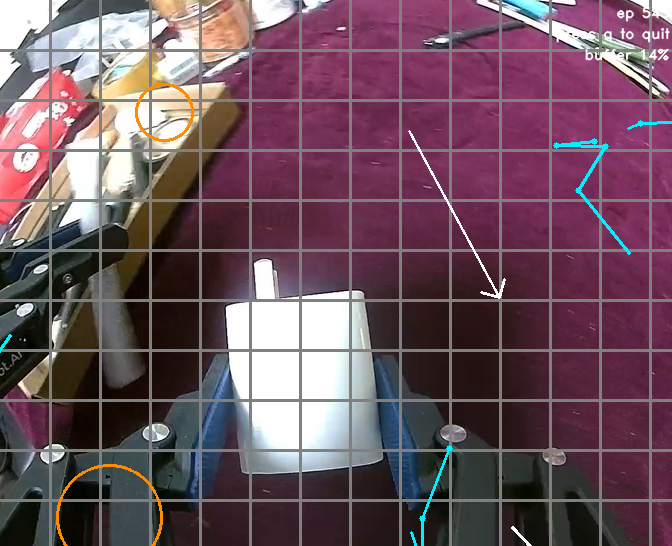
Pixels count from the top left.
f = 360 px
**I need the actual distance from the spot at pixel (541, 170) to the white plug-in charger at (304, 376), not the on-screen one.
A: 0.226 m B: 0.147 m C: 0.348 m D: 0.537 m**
A

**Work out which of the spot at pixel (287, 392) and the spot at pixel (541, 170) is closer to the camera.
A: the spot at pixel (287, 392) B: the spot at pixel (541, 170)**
A

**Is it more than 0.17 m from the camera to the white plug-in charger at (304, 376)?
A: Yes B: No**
B

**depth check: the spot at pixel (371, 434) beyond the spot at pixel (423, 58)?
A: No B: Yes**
A

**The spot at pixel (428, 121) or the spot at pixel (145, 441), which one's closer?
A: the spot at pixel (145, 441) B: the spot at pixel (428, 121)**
A

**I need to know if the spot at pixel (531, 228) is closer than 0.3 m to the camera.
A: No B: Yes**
B

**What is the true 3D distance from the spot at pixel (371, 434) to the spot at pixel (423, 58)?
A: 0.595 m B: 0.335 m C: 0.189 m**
B

